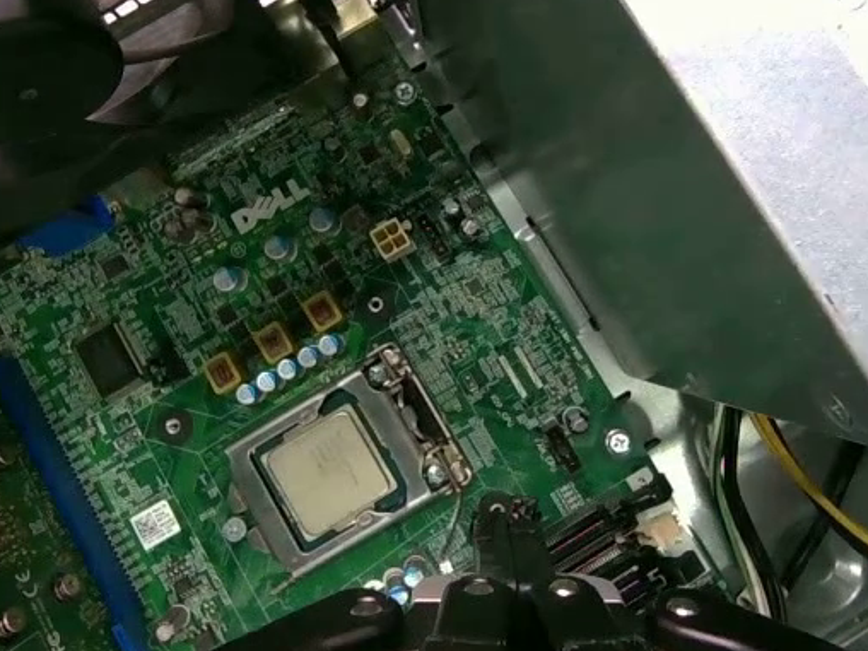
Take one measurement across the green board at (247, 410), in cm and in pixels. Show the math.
Actual size ~ 15.8 cm
Endpoints: (94, 501), (520, 248)
Size in pixels = sqrt((520 - 94)**2 + (501 - 248)**2) = 495 px
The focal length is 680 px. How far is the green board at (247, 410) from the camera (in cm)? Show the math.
Distance from the camera = focal length * actual size / size in pixels = 680 * 15.8 / 495 = 21.7 cm
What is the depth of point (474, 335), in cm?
21.7
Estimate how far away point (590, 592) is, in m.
0.110
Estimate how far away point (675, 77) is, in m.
0.080
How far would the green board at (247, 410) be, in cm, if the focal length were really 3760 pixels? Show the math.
Distance from the camera = focal length * actual size / size in pixels = 3760 * 15.8 / 495 = 120.0 cm
